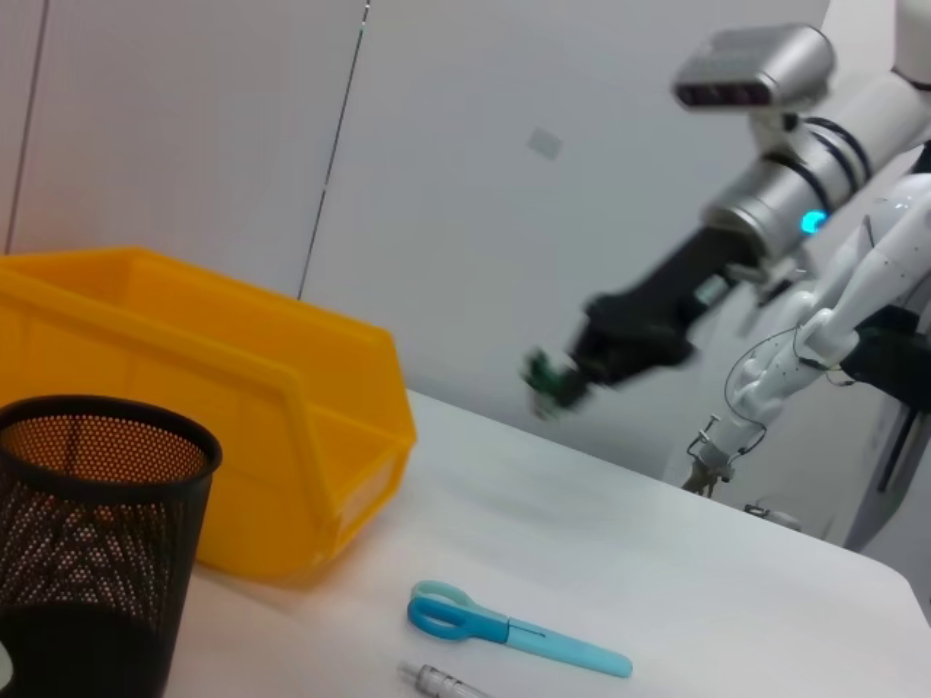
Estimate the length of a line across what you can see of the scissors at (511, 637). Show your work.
Physical span ≈ 9.9 cm
Endpoints: (410, 598), (587, 668)
Apparent span = √((587 - 410)² + (668 - 598)²) = 190 px
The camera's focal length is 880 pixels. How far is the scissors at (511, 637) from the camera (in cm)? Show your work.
Distance = focal length × physical span / apparent span = 880 × 9.9 / 190 = 45.9 cm
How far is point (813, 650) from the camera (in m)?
0.559
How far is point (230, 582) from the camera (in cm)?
45.4
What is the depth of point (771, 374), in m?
1.846
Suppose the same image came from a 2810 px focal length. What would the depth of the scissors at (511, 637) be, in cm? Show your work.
Distance = focal length × physical span / apparent span = 2810 × 9.9 / 190 = 146.4 cm
